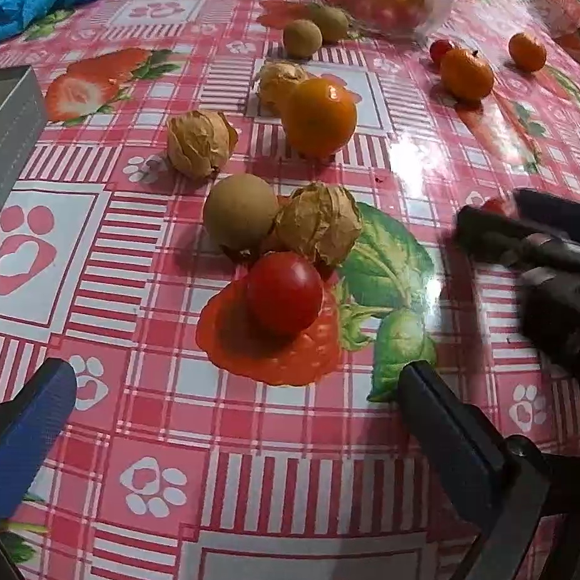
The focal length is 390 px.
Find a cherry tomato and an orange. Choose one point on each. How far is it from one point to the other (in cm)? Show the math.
Cherry tomato: at (284, 291), depth: about 11.3 cm
Orange: at (319, 116), depth: about 14.8 cm
Gap across the image: about 7.0 cm
Depth gap = 14.8 - 11.3 = 3.5 cm
Total distance = sqrt(gap across the image^2 + depth gap^2) = sqrt(7.0^2 + 3.5^2) = 7.8 cm
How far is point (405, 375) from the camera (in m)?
0.105
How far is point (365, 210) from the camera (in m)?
0.154
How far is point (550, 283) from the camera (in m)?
0.078
